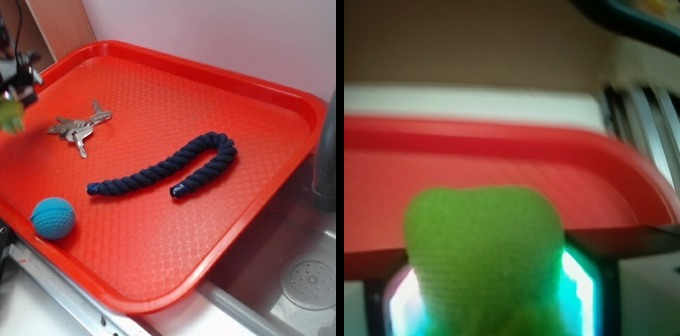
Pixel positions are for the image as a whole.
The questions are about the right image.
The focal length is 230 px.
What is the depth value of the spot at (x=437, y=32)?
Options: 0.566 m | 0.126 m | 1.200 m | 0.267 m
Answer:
0.126 m
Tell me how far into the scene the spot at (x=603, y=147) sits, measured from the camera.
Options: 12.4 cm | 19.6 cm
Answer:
12.4 cm
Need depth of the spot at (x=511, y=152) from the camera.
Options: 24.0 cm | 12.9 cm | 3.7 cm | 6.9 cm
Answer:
12.9 cm
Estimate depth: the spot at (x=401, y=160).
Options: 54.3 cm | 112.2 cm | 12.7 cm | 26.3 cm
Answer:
12.7 cm
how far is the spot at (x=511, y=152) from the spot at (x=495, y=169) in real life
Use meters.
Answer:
0.013 m
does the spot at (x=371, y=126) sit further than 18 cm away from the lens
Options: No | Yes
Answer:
No
